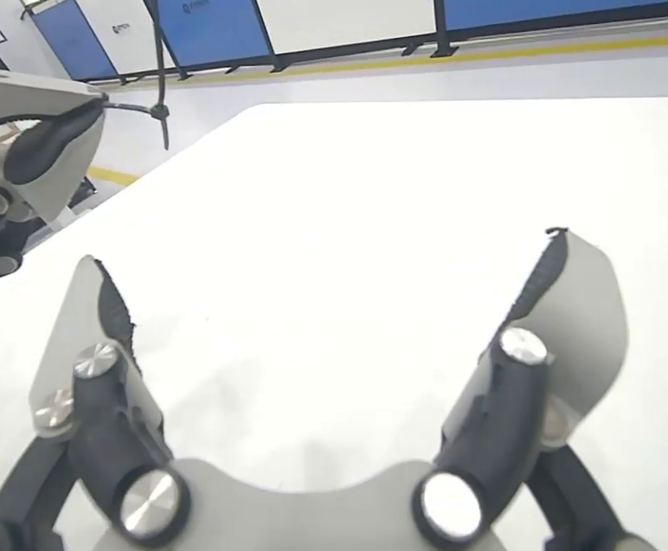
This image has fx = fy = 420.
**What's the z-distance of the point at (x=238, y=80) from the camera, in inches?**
113.9 inches

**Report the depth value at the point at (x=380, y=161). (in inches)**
16.2 inches

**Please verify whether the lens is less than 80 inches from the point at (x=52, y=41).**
no

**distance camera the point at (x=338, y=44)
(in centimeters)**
254.9 centimeters

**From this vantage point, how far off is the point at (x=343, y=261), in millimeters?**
323 millimeters

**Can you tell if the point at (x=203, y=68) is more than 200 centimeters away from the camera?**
yes

